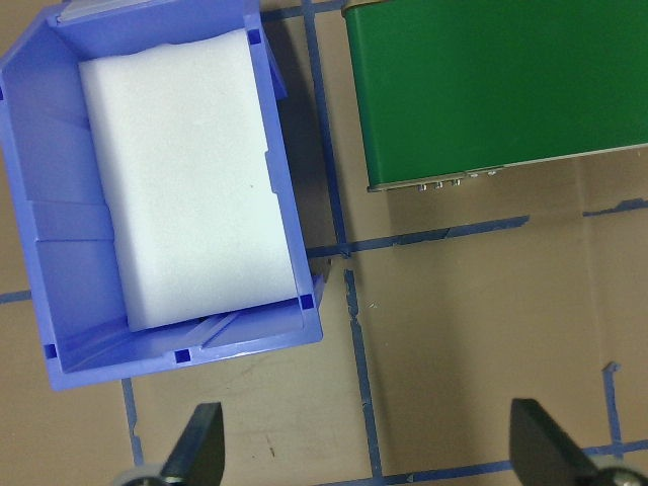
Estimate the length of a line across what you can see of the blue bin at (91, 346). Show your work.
Physical span ≈ 20.1 cm
Opposite edges: (14, 205), (285, 156)
Apparent span = √((285 − 14)² + (205 − 156)²) = 275 px
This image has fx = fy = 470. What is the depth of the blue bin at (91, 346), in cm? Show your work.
Distance = focal length × physical span / apparent span = 470 × 20.1 / 275 = 34.4 cm
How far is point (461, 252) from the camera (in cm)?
46.1
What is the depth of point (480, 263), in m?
0.461
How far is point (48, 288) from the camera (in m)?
0.343
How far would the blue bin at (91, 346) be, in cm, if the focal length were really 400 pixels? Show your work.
Distance = focal length × physical span / apparent span = 400 × 20.1 / 275 = 29.2 cm
